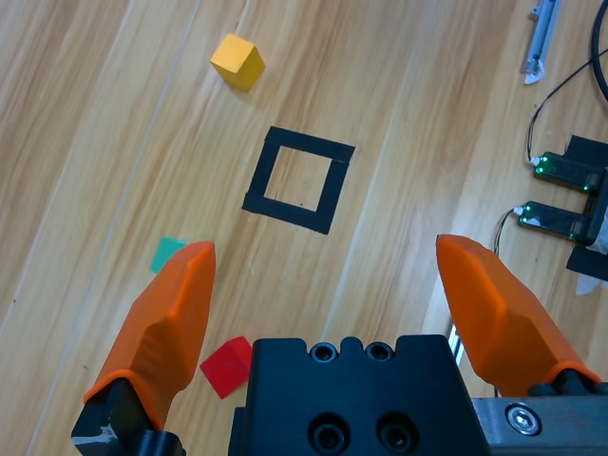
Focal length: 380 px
### How long would a straight line from the red cube @ x=226, y=368 to the yellow cube @ x=237, y=62 be? Answer in centimeters. Just the number.
32.2

### Can you estimate how wide the yellow cube @ x=237, y=62 actually is? Answer in centimeters. Just the number.
5.4

### From this vantage point, how far off is the yellow cube @ x=237, y=62? Answer in centimeters. Just the number.
41.0

